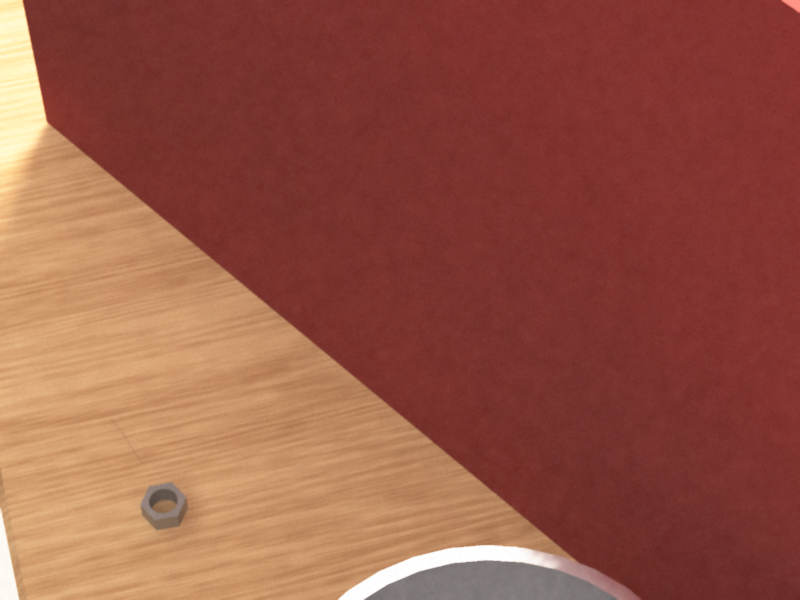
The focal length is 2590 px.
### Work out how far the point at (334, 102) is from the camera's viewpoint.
55.8 centimetres

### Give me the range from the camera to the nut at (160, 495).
62.0 centimetres

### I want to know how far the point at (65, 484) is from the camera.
62.5 centimetres

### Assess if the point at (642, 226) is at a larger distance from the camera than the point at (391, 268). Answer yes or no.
no

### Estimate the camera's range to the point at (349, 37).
53.5 centimetres

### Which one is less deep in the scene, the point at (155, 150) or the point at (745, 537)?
the point at (745, 537)

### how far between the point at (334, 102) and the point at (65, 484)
12.8 centimetres

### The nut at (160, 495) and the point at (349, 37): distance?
14.0 centimetres

